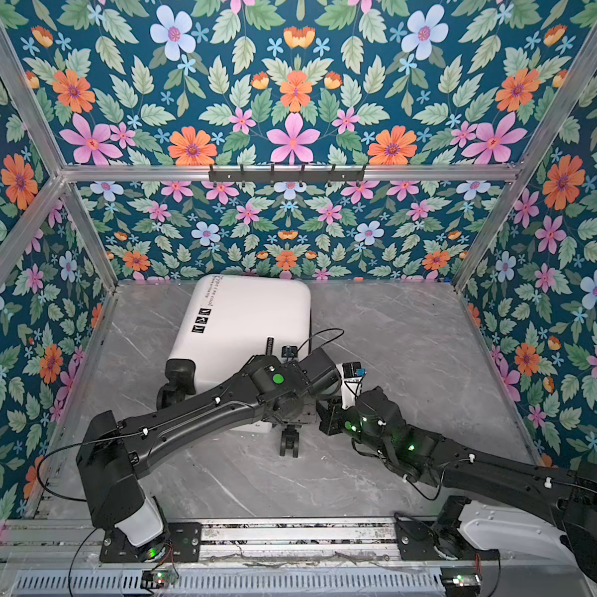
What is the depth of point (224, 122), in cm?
85.8
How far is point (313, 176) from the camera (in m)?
0.936
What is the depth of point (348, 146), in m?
0.907
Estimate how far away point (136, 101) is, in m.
0.819
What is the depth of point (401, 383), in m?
0.987
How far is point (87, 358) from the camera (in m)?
1.093
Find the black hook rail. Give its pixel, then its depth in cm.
(242, 177), 93.5 cm
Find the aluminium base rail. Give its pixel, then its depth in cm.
(325, 543), 75.9 cm
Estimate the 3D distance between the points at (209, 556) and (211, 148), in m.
0.922
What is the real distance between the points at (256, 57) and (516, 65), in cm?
55.1
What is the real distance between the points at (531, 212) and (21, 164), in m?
1.247
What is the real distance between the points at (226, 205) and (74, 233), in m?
0.448
